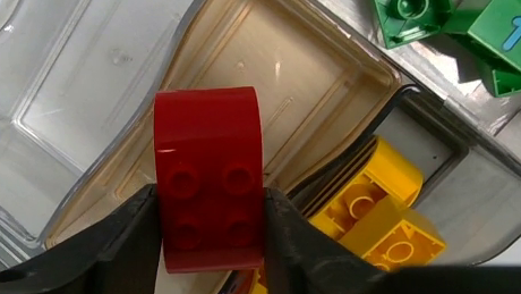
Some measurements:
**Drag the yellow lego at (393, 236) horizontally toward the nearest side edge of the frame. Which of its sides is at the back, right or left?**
left

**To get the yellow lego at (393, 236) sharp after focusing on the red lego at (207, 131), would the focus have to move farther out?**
yes

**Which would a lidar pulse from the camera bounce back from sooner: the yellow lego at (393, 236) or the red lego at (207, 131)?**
the red lego

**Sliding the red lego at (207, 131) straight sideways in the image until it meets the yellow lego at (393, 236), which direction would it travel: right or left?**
right

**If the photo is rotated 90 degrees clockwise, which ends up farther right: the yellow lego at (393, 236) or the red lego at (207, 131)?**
the red lego

